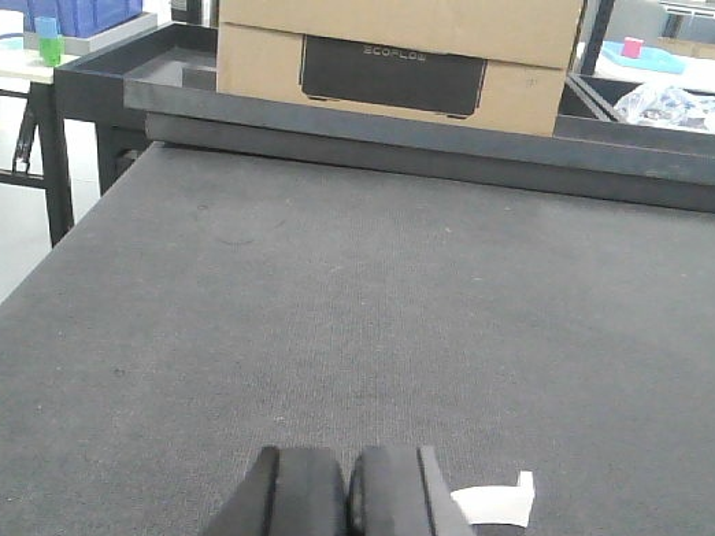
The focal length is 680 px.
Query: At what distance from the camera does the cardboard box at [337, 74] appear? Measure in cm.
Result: The depth is 91.8 cm.
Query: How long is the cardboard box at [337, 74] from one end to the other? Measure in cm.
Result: Roughly 46.1 cm.
